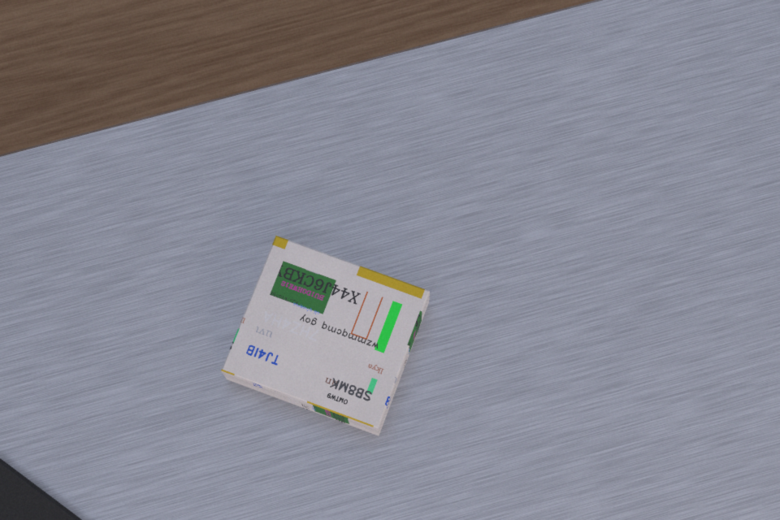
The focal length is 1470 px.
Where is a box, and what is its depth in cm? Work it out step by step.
Location: (326, 335)
Edges: (247, 305), (404, 363)
Size in the image = √((404 − 247)² + (363 − 305)²) = 167 px
Real size ≈ 8.5 cm
Depth = focal length × real size / size in the image = 1470 × 8.5 / 167 = 74.8 cm
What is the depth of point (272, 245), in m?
0.759
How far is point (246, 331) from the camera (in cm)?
74.7
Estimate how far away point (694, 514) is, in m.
0.751
